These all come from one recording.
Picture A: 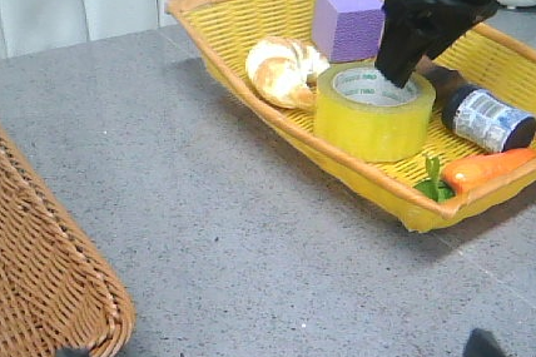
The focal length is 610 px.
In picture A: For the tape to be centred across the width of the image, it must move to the left.
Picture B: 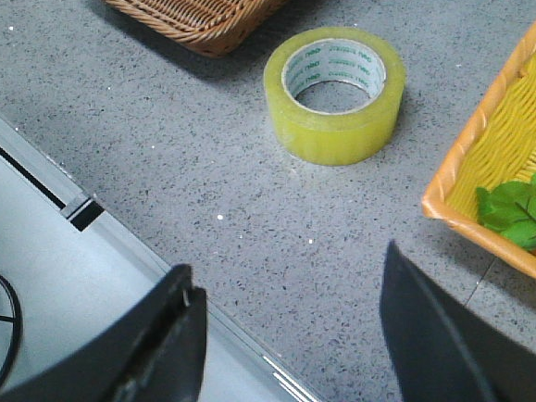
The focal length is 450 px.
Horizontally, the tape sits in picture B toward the right.
